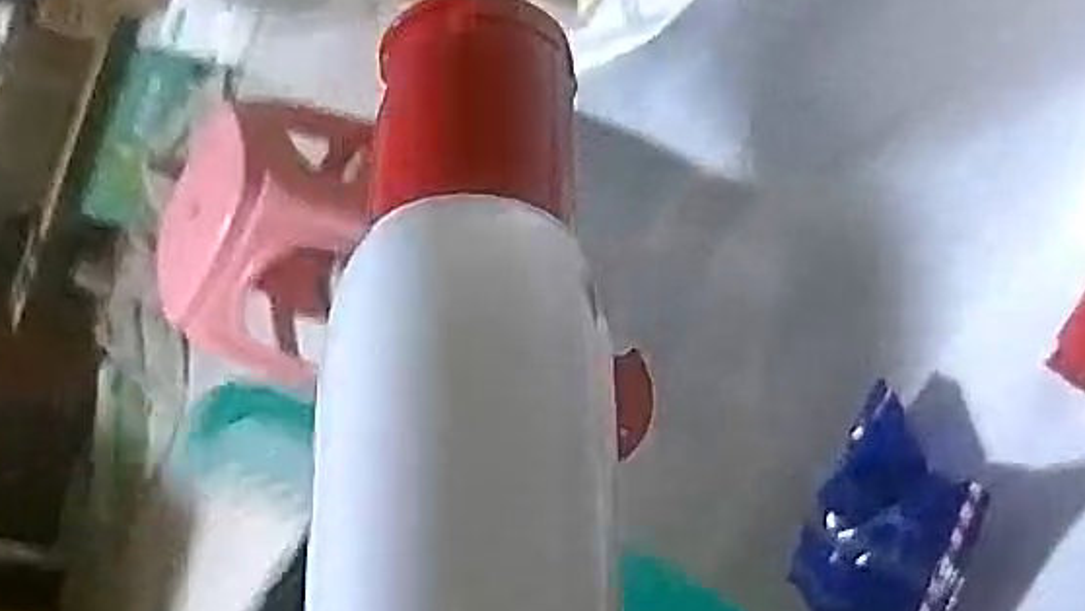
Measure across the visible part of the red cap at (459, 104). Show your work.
Actual span ≈ 2.1 cm
Edge pixels: (383, 103), (573, 107)
Span in pixels = √((573 - 383)² + (107 - 103)²) = 190 px
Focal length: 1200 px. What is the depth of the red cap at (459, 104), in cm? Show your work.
Distance = focal length · actual span / span in pixels = 1200 · 2.1 / 190 = 13.3 cm
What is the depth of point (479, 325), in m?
0.097
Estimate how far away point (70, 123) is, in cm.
227.8
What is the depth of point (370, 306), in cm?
10.3
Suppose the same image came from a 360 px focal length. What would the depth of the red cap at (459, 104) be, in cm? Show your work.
Distance = focal length · actual span / span in pixels = 360 · 2.1 / 190 = 4.0 cm
